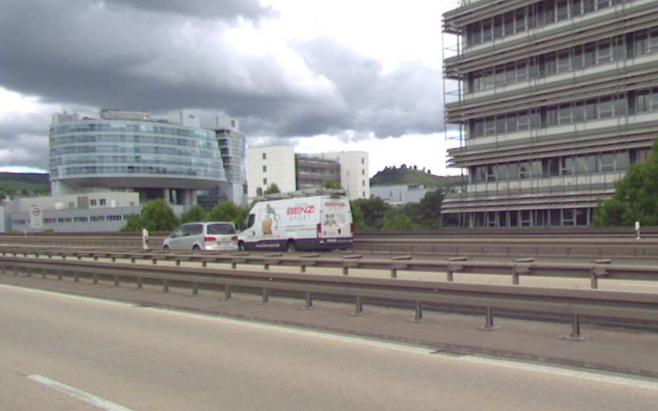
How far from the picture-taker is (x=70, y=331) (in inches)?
443

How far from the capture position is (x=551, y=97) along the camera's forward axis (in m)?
54.7

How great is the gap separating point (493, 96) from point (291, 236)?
115ft

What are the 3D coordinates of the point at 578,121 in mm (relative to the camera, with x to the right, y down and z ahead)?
(20275, -6677, 54007)

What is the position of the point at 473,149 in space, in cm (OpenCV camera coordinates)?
(1343, -500, 6251)

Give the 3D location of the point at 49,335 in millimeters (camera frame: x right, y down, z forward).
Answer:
(-4046, 1864, 10826)

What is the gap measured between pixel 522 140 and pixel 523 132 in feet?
5.97

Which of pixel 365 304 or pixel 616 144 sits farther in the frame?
pixel 616 144

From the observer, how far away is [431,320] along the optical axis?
388 inches

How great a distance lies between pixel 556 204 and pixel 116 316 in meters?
46.8

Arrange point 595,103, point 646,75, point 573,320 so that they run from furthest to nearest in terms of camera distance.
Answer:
point 595,103 > point 646,75 > point 573,320

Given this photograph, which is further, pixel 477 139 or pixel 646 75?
pixel 477 139

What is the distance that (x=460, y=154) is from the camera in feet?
207

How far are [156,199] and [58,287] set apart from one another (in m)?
58.1

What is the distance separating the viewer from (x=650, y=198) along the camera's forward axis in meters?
28.3

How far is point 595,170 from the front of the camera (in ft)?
173

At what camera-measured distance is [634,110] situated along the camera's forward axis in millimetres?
49997

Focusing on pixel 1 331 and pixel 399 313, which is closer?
pixel 399 313

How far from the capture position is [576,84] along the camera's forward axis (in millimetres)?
52451

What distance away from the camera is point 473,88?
63.9m

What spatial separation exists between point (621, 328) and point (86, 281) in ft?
54.0

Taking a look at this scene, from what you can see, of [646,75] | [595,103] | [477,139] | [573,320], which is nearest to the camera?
[573,320]

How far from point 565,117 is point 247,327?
164ft
